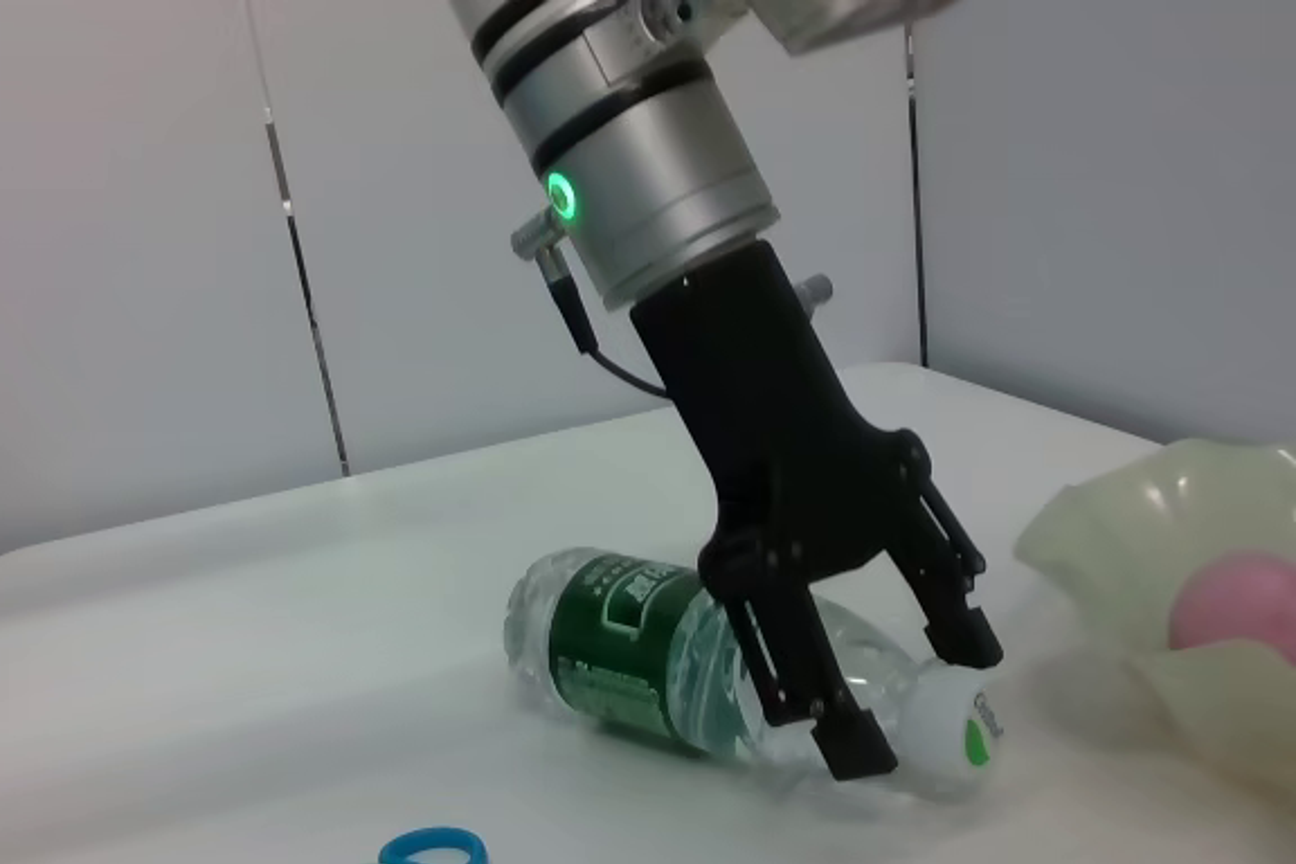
Width of the white cap please.
2.7 cm
Who's closer to the camera, the bottle or the white cap?
the white cap
